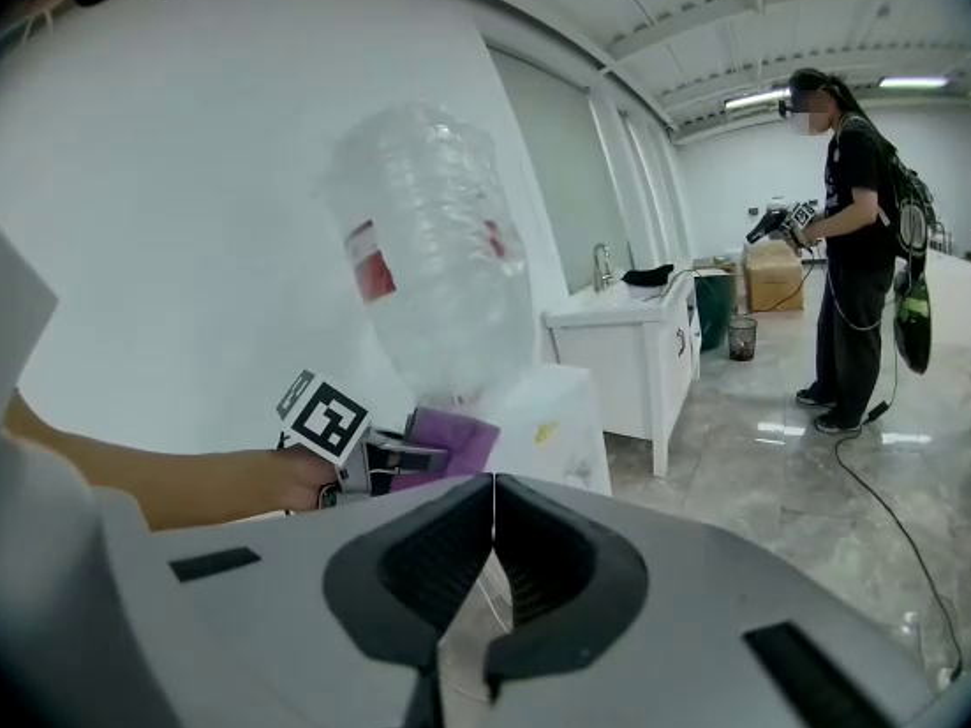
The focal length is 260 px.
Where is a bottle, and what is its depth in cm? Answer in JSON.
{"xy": [416, 194], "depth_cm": 30.7}
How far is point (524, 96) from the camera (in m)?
1.365
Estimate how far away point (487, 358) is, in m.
0.385
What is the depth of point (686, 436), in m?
1.181
